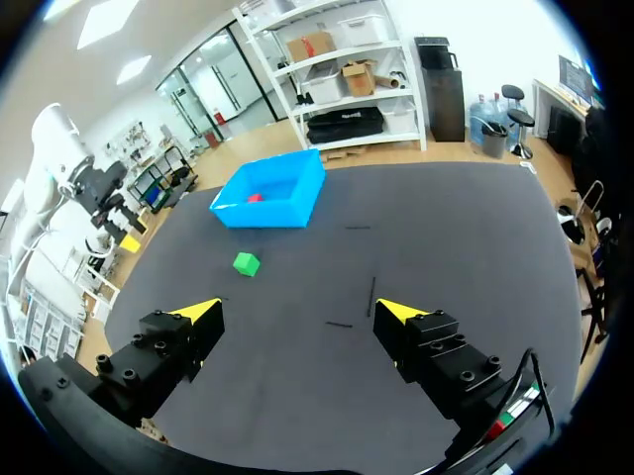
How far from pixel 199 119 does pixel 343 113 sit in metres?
3.455

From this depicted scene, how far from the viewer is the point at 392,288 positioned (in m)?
0.255

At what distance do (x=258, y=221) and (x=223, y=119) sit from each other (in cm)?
423.2

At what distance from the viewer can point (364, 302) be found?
259 mm

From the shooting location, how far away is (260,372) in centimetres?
23.9

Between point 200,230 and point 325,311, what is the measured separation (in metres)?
0.435

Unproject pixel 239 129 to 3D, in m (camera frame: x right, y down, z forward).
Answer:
(-1.344, -2.052, 3.720)

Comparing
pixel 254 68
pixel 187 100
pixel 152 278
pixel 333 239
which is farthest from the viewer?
pixel 187 100

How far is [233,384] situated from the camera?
0.234 m

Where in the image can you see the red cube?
(256, 198)

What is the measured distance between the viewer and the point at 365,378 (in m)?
0.192

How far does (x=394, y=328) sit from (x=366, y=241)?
0.243 m

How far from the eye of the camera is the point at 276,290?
32.4 cm

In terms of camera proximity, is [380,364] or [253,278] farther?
[253,278]

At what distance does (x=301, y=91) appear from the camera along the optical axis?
5.822 feet

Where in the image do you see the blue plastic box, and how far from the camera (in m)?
(290, 209), 0.356 m

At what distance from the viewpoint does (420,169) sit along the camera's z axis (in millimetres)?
376

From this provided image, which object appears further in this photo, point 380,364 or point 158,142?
point 158,142

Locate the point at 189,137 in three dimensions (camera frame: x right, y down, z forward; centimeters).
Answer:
(-262.6, -212.4, 386.8)

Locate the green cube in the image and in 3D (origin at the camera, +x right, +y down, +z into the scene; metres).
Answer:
(246, 264), at (-0.103, 0.058, 0.347)
